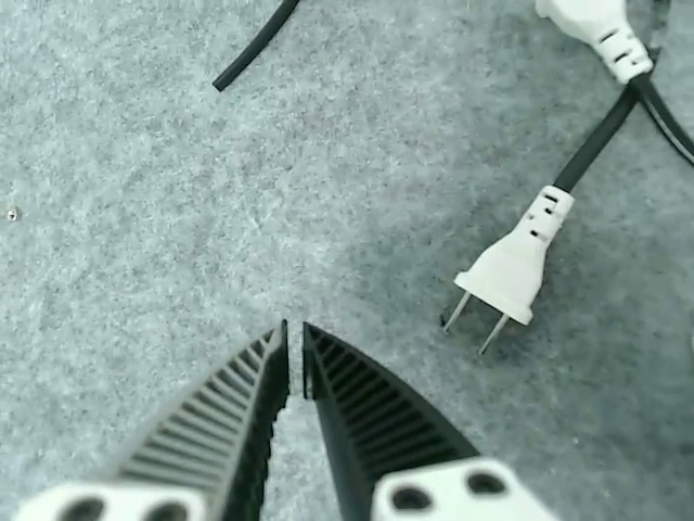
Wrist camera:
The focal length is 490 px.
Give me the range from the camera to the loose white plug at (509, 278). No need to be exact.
Roughly 13 cm.
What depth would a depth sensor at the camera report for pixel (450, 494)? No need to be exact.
Roughly 7 cm.
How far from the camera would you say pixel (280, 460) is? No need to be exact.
Roughly 16 cm.
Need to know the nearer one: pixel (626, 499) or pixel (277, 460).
Pixel (626, 499).
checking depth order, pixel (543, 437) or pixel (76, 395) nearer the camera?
Pixel (543, 437).
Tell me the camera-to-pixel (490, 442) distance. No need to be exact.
Roughly 14 cm.
